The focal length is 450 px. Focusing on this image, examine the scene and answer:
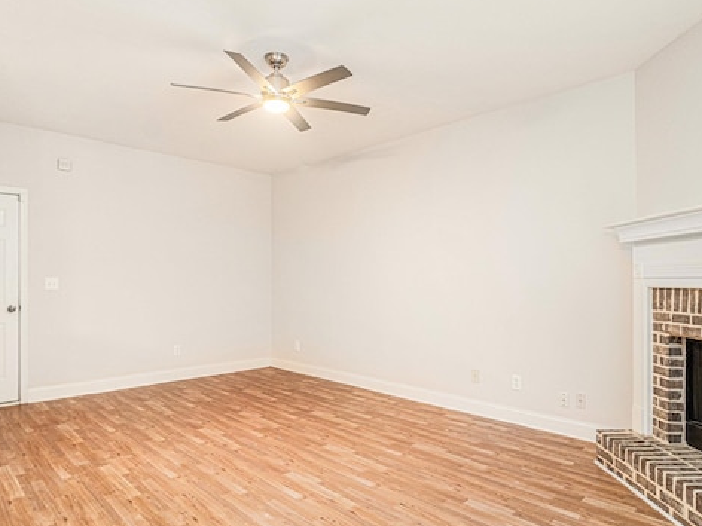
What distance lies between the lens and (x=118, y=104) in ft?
13.0

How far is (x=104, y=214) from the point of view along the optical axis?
504cm

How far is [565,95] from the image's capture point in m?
3.61

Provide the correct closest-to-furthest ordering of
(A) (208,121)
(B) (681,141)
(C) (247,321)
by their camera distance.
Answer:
(B) (681,141) → (A) (208,121) → (C) (247,321)

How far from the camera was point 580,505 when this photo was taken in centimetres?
237

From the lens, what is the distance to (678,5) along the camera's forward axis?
2.55 m

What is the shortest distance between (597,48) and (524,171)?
1062mm

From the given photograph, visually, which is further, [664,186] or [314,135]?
[314,135]

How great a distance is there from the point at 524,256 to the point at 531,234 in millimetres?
194

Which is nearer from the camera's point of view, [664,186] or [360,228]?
[664,186]

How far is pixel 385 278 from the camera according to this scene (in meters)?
4.95

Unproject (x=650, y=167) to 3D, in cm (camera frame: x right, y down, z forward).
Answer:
(204, -65, 309)

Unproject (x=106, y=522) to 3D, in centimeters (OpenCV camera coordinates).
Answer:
(-124, 132, 222)

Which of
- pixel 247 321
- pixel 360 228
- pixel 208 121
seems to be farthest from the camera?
pixel 247 321

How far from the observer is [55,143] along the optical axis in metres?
4.74

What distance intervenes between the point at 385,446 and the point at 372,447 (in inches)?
4.1

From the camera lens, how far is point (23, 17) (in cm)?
267

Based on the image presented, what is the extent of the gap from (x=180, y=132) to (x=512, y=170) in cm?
329

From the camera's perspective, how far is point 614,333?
326cm

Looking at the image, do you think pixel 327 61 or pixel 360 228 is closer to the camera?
pixel 327 61

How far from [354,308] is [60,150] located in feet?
11.7

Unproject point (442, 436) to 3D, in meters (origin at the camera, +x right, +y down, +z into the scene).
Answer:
(0.73, 1.38, 3.50)

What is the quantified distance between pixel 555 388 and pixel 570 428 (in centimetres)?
31
